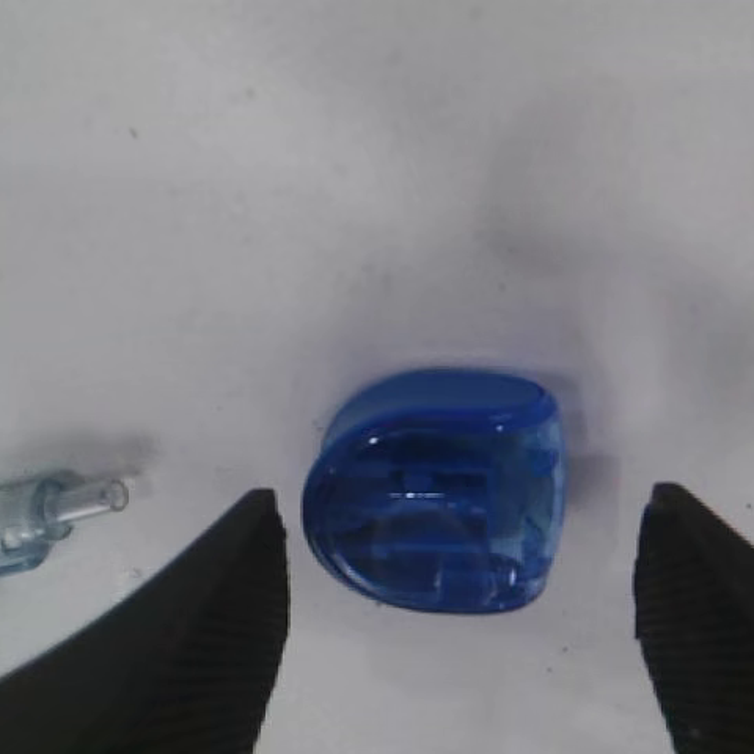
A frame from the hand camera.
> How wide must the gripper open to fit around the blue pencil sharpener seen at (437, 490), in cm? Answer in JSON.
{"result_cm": 4.1}
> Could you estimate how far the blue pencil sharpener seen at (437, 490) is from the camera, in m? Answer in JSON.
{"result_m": 0.117}
